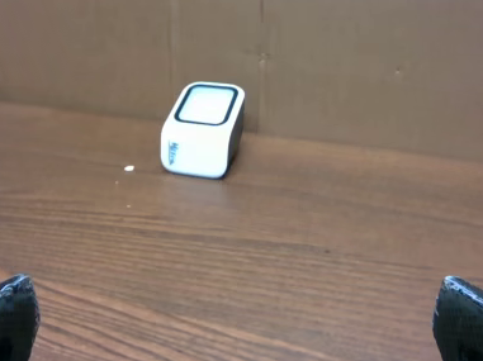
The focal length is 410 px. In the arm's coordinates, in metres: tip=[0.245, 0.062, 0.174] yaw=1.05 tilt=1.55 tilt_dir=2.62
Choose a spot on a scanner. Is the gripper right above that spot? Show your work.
Scanner: pixel (206, 131)
Where the gripper would land: below the image
Error right in the image ≈ -0.036 m
Error up in the image ≈ 0.396 m
Image right, in the arm's axes = (cos(yaw), sin(yaw)) = (cos(1.05), sin(1.05)) = (0.498, 0.867)
Image up, in the arm's axes = (-sin(yaw), cos(yaw)) = (-0.867, 0.498)
Move = error right * image right + error up * image up = -0.036 * (0.498, 0.867) + 0.396 * (-0.867, 0.498) = (-0.361, 0.166) m
Goal = tip + move = (0.245, 0.062) + (-0.361, 0.166) = (-0.116, 0.228) m
Length of the move = sqrt((-0.361)^2 + 0.166^2) = 0.397 m
Lined up (within 0.02 m)? 0.397 >= 0.02, so no
